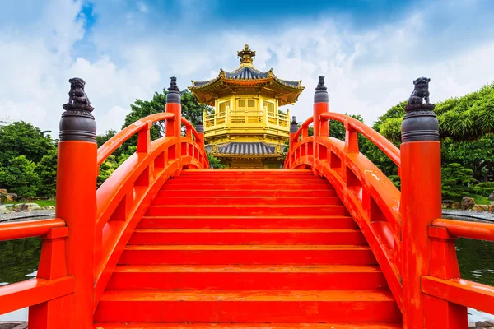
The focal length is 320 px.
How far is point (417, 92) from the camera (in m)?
2.338
